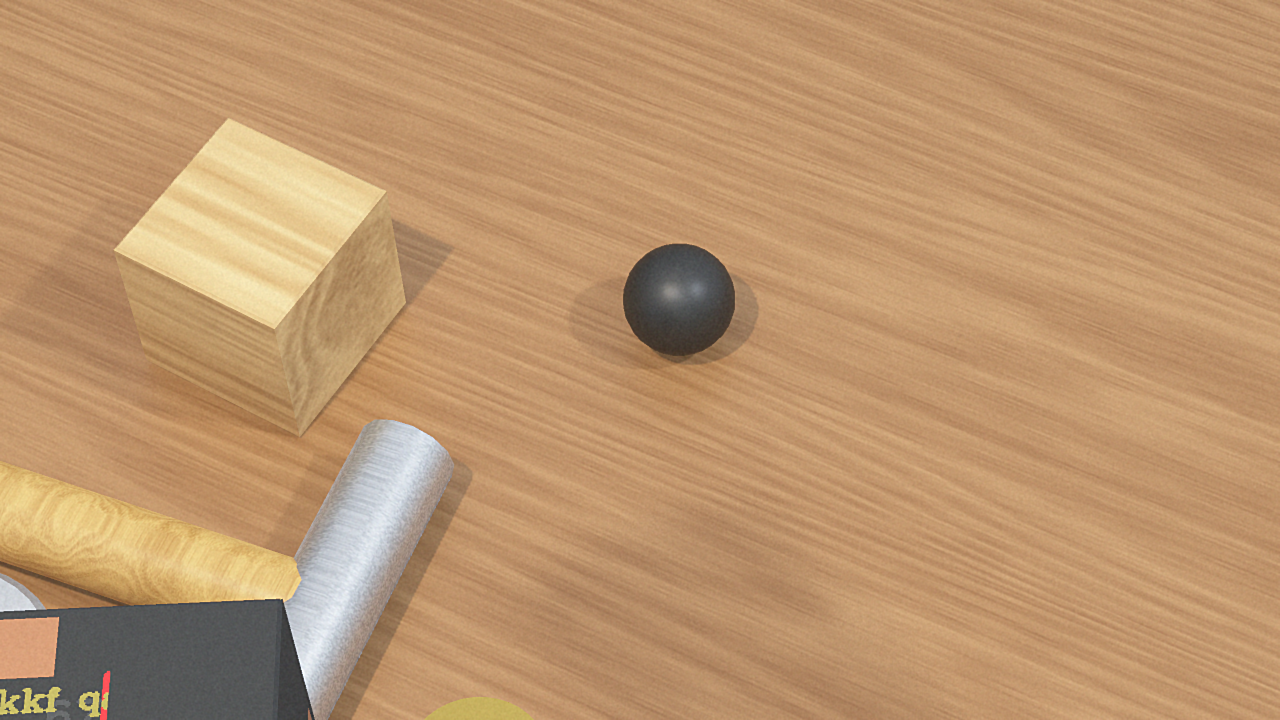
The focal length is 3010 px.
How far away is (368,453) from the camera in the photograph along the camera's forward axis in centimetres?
78.9

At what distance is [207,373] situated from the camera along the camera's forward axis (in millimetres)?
824

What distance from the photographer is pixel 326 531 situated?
30.55 inches

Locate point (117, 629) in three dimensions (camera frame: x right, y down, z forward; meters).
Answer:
(-0.100, 0.051, 0.574)

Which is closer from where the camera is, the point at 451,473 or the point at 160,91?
the point at 451,473

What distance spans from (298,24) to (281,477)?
0.163 metres

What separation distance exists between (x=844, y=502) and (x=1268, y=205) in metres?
0.158

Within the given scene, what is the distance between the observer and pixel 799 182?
868mm

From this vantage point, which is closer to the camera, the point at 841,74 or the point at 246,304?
the point at 246,304

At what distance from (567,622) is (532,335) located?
0.306 ft

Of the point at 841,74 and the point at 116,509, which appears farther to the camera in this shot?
the point at 841,74

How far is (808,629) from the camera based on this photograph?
2.569 feet

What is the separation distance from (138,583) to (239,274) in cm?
8.5

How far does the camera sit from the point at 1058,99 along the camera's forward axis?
88.2 centimetres

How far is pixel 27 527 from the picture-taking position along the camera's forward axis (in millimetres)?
783

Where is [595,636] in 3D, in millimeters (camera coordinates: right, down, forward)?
(-12, 72, 784)

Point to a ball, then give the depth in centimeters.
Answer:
(679, 299), 81.1 centimeters

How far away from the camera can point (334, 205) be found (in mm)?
803
